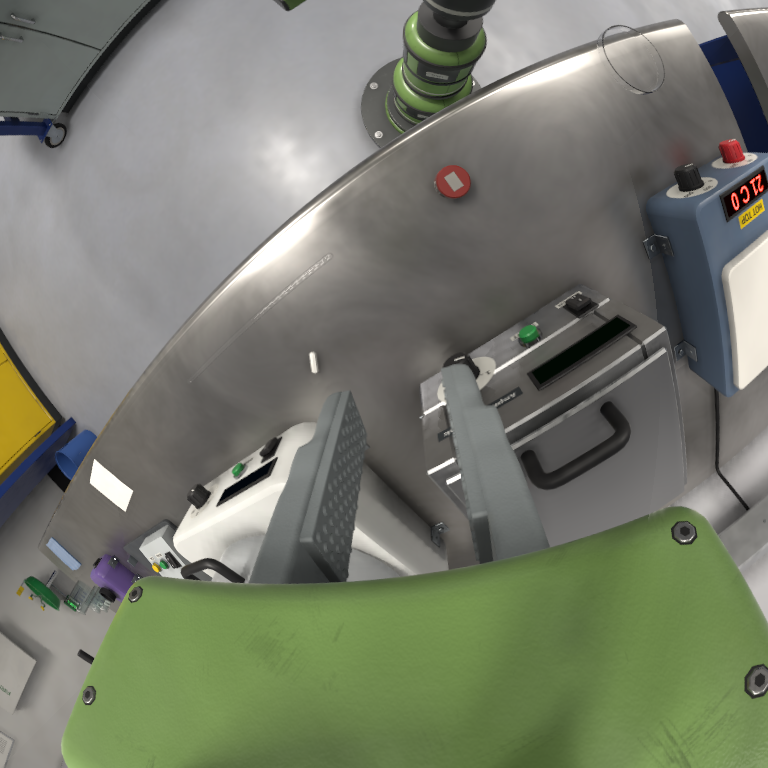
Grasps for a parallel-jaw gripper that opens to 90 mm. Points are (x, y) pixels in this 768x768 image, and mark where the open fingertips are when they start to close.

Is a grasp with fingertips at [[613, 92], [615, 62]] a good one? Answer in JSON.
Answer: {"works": true}

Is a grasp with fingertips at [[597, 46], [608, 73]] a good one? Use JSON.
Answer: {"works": false, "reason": "too_narrow"}

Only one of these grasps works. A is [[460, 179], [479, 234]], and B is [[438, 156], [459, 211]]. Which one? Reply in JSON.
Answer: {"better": "B", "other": "finger_hits_object"}

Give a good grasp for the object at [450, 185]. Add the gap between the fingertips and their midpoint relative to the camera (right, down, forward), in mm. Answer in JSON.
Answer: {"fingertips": [[435, 160], [465, 206]], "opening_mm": 54, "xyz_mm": [63, -189, 291]}

